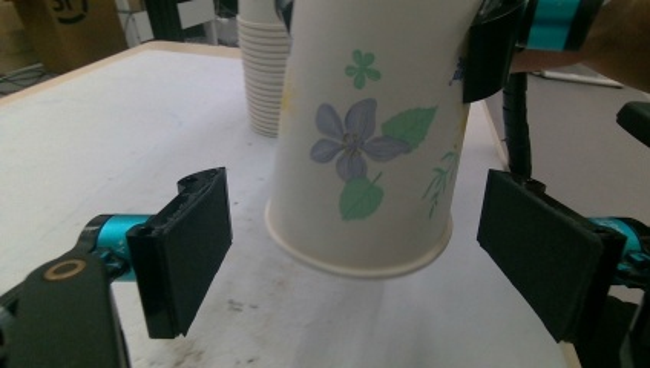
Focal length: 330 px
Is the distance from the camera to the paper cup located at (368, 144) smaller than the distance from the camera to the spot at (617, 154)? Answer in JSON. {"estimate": true}
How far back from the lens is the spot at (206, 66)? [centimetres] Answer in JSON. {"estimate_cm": 48.6}
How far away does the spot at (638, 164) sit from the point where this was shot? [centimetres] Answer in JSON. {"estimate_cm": 133.4}
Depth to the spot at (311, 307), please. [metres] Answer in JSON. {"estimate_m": 0.177}
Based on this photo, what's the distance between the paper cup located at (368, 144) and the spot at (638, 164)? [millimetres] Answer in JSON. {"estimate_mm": 1764}
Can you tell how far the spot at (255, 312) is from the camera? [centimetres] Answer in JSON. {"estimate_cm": 17.3}
